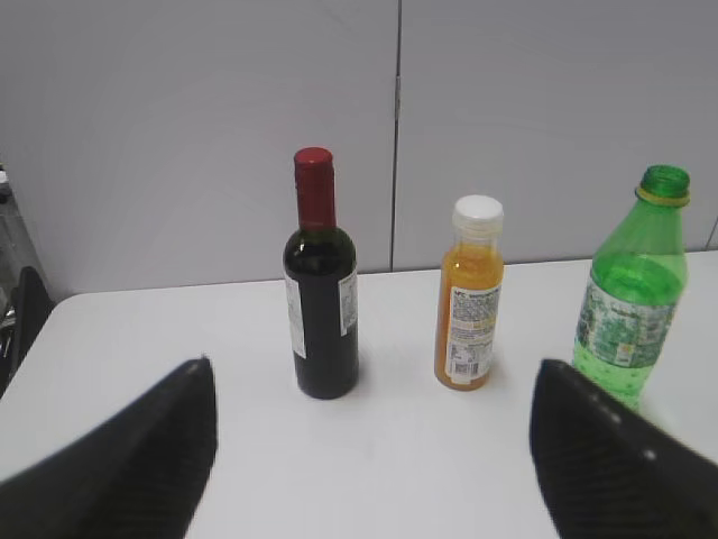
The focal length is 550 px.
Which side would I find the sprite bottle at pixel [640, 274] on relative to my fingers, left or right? Right.
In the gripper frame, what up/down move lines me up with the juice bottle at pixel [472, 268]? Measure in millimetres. Down 87 mm.
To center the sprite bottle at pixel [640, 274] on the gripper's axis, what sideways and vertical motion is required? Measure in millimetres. Right 180 mm; down 69 mm.
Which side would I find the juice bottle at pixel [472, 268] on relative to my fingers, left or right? Right.
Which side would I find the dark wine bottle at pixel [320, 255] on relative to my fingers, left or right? Left.
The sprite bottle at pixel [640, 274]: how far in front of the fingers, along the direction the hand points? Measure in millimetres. Roughly 239 mm.
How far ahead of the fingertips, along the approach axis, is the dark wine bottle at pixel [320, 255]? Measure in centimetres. Roughly 27.9 cm.
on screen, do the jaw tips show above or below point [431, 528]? Above.
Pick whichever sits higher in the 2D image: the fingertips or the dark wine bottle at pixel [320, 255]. The dark wine bottle at pixel [320, 255].
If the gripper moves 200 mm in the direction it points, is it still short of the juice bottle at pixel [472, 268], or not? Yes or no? Yes.
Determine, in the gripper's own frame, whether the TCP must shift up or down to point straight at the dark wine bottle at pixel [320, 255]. Down.
